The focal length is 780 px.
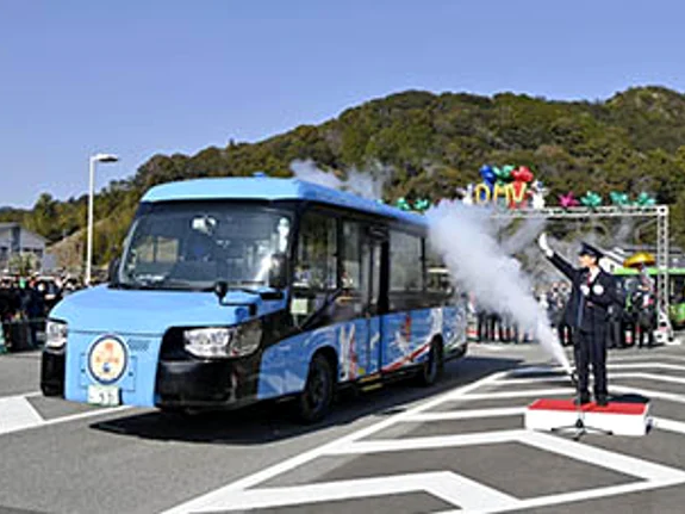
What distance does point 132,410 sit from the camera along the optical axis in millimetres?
10589

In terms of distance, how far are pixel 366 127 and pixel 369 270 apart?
2045 inches

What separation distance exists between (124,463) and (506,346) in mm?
17462

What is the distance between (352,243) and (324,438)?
2893 mm

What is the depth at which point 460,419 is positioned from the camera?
10.4 meters

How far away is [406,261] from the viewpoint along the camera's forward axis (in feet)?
42.8

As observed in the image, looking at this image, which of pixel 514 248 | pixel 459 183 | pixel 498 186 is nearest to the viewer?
pixel 514 248

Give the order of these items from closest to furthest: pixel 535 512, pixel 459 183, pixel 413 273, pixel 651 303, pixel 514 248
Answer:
pixel 535 512 → pixel 413 273 → pixel 514 248 → pixel 651 303 → pixel 459 183

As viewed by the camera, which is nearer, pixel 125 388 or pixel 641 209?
pixel 125 388

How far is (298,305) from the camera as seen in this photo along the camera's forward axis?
9.03 meters

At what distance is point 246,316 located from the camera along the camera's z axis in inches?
315

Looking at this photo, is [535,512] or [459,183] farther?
[459,183]

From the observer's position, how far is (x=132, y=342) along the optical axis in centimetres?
783

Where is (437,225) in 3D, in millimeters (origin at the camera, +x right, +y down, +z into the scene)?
(1798, -585, 14784)

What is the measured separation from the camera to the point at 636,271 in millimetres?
33470

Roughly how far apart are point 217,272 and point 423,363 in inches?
234

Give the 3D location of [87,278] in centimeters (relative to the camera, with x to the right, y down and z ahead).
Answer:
(-827, 69, 2529)

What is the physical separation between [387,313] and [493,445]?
3.64 m

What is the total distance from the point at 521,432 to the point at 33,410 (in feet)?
21.0

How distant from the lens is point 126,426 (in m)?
9.48

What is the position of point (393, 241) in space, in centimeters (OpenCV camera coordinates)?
(81, -25, 1245)

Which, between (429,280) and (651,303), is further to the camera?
(651,303)

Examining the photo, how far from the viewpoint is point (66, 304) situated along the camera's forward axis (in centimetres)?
842
